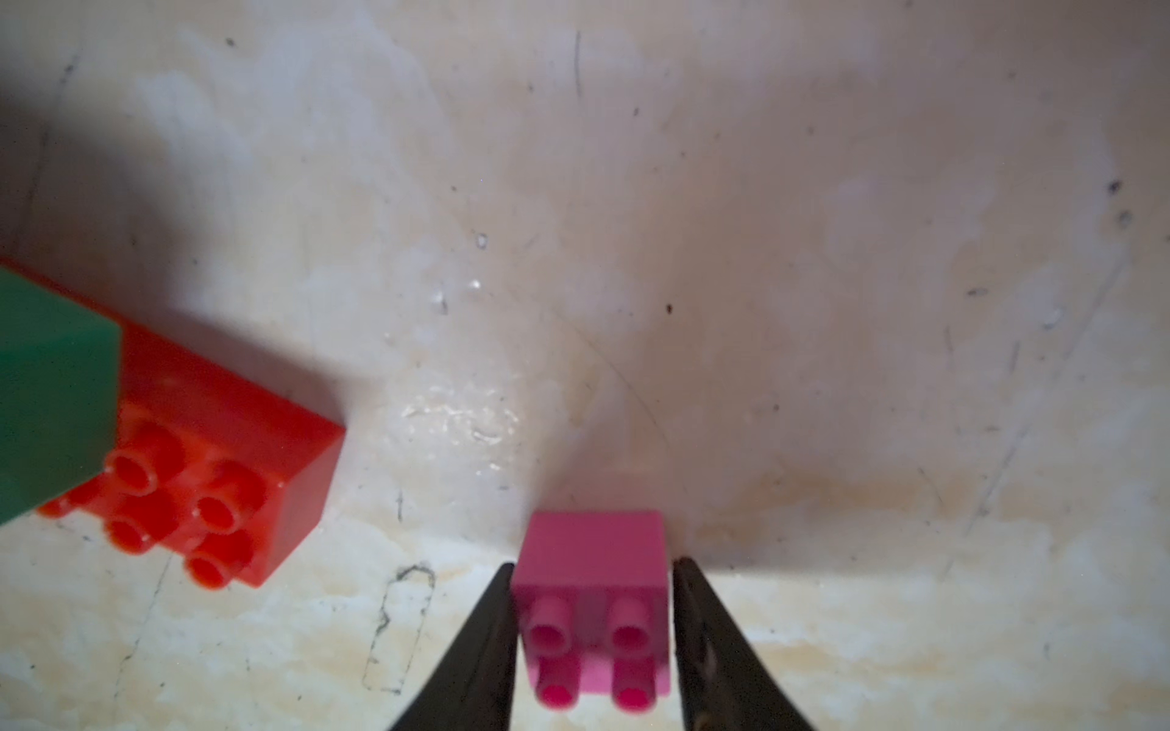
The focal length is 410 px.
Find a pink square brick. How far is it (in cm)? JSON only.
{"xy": [591, 577], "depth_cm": 8.2}
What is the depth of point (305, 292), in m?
0.087
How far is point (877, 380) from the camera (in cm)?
8.4
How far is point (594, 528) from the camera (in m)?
0.093
